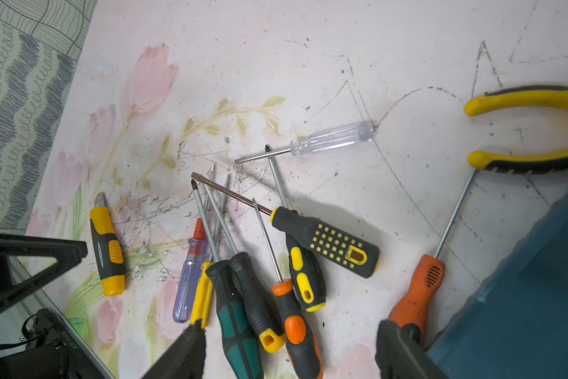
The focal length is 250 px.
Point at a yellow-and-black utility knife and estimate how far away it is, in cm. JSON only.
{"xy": [107, 251], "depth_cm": 33.4}
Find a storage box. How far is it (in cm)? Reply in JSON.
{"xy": [555, 284], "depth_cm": 16.1}
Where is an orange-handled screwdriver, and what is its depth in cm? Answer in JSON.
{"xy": [416, 296], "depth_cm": 18.1}
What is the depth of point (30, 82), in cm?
49.9
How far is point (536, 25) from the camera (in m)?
0.189
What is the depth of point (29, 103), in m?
0.504
